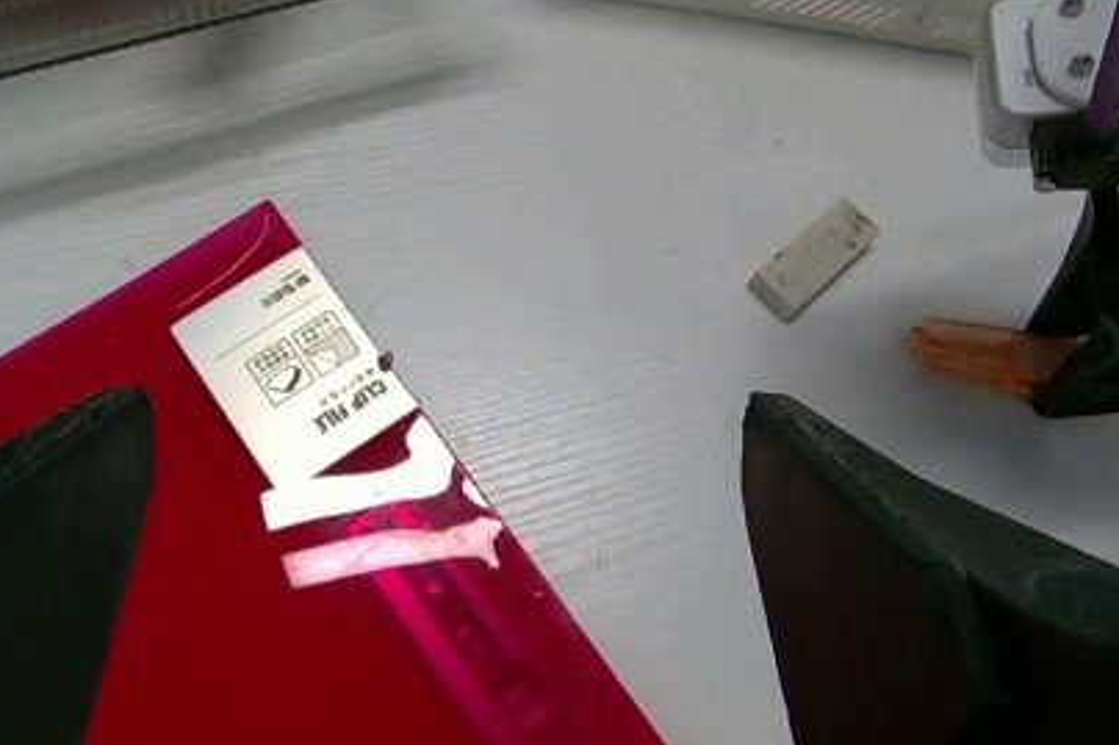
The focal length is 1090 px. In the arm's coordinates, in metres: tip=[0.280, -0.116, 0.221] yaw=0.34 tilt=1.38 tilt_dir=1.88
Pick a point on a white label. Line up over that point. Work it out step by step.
White label: at (289, 364)
Where the gripper would land: (356, 662)
Offset right in the picture ~ -0.029 m
Offset up in the picture ~ 0.093 m
Picture right, in the arm's axes = (cos(yaw), sin(yaw)) = (cos(0.34), sin(0.34)) = (0.943, 0.333)
Picture up, in the arm's axes = (-sin(yaw), cos(yaw)) = (-0.333, 0.943)
Move = offset right * picture right + offset up * picture up = -0.029 * (0.943, 0.333) + 0.093 * (-0.333, 0.943) = (-0.058, 0.078) m
Target = tip + move = (0.280, -0.116) + (-0.058, 0.078) = (0.222, -0.038) m
Length of the move = sqrt((-0.058)**2 + 0.078**2) = 0.097 m
Lined up before the move (within 0.02 m)? 0.097 >= 0.02, so no
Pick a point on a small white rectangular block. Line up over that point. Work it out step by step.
Small white rectangular block: at (843, 234)
Where the gripper would land: (356, 662)
Offset right in the picture ~ 0.174 m
Offset up in the picture ~ 0.162 m
Picture right, in the arm's axes = (cos(yaw), sin(yaw)) = (cos(0.34), sin(0.34)) = (0.943, 0.333)
Picture up, in the arm's axes = (-sin(yaw), cos(yaw)) = (-0.333, 0.943)
Move = offset right * picture right + offset up * picture up = 0.174 * (0.943, 0.333) + 0.162 * (-0.333, 0.943) = (0.110, 0.211) m
Target = tip + move = (0.280, -0.116) + (0.110, 0.211) = (0.390, 0.095) m
Length of the move = sqrt(0.110**2 + 0.211**2) = 0.238 m
Lined up before the move (within 0.02 m)? 0.238 >= 0.02, so no
